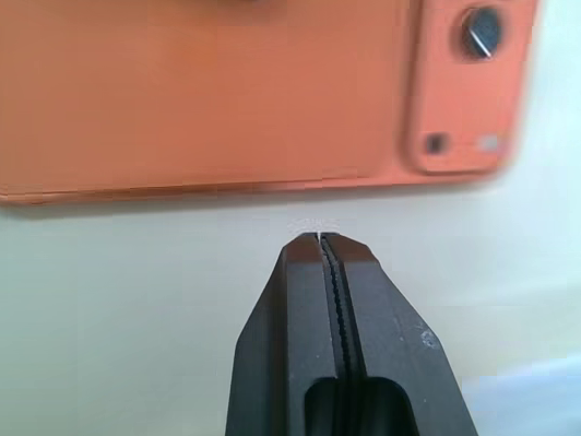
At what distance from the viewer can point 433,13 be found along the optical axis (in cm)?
16.3

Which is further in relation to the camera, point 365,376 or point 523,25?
point 523,25

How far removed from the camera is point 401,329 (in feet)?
0.215

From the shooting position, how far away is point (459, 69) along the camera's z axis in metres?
0.169

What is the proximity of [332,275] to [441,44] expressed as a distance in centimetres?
12.8

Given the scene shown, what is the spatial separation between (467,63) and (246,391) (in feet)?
0.522

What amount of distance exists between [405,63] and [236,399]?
14.0cm

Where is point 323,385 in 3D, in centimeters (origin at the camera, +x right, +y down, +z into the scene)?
(0.4, 2.2, 5.7)

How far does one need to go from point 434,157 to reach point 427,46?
42mm

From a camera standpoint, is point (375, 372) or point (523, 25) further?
point (523, 25)

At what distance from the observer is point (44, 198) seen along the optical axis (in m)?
0.122

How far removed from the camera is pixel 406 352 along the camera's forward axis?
0.062 metres

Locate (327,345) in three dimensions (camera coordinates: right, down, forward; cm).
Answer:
(0.5, 1.8, 6.2)

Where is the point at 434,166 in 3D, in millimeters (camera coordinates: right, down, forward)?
(54, -19, 163)

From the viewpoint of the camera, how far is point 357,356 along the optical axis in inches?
2.41

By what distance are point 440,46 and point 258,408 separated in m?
0.155

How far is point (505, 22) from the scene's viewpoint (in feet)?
0.576

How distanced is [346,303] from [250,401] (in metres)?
0.022

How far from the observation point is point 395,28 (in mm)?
158

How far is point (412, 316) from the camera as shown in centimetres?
6.9
